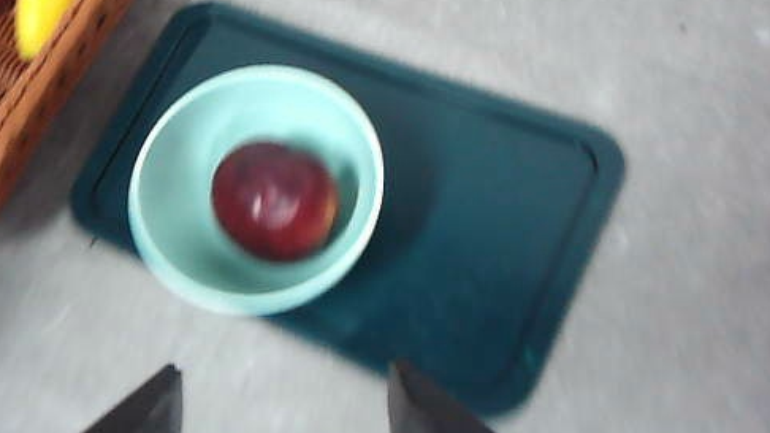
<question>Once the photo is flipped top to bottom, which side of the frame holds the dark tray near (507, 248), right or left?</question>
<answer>right</answer>
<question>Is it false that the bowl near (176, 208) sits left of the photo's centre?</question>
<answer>no</answer>
